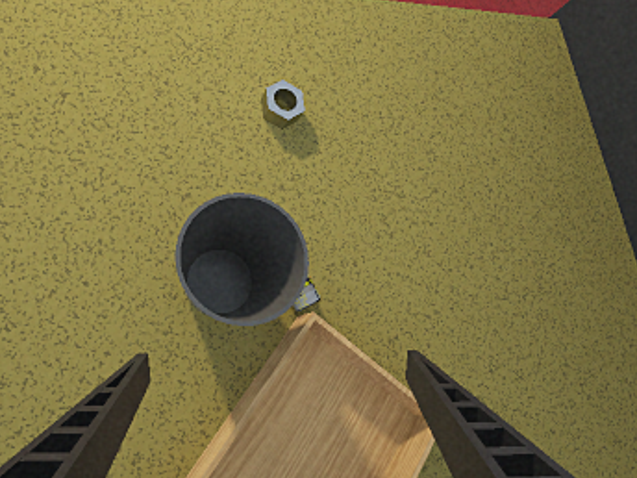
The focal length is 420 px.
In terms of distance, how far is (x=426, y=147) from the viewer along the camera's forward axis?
0.509 metres

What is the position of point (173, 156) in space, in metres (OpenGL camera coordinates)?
(-0.139, 0.077, -0.388)

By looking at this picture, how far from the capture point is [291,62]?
0.466m

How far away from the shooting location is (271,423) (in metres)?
0.359

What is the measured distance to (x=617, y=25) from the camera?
59.7 cm

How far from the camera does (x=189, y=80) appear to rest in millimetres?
414

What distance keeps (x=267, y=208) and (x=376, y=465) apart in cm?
26.1

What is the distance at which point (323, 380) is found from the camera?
15.22 inches

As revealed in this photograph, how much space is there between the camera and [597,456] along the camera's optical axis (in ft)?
1.607

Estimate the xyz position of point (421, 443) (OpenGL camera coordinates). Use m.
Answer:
(0.089, -0.183, -0.378)

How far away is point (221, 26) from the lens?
0.444 meters

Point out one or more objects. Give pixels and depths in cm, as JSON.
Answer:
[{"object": "nut", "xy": [289, 99], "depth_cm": 44.2}, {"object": "cup", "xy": [241, 260], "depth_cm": 38.4}, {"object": "tray", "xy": [276, 464], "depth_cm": 35.2}]
